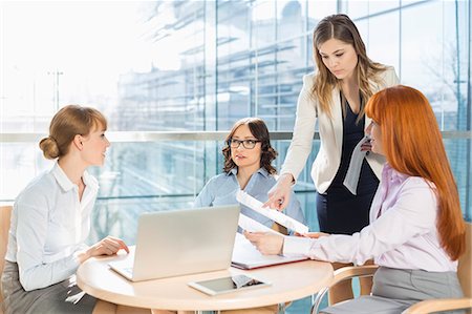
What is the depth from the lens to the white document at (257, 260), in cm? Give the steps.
Edge pixels: (236, 233), (308, 259)
True size across the view ≈ 26.2 cm
Apparent size = √((308 - 236)² + (259 - 233)²) = 77 px
Focal length ≈ 670 px
Distance from the camera = focal length × true size / apparent size = 670 × 26.2 / 77 = 228.0 cm
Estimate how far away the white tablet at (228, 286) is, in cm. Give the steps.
Edge pixels: (188, 283), (269, 285)
True size across the view ≈ 23.6 cm
Apparent size = √((269 - 188)² + (285 - 283)²) = 81 px
Distance from the camera = focal length × true size / apparent size = 670 × 23.6 / 81 = 195.2 cm
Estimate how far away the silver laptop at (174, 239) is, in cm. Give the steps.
Edge pixels: (109, 264), (233, 250)
True size across the view ≈ 37.2 cm
Apparent size = √((233 - 109)² + (264 - 250)²) = 125 px
Distance from the camera = focal length × true size / apparent size = 670 × 37.2 / 125 = 199.4 cm
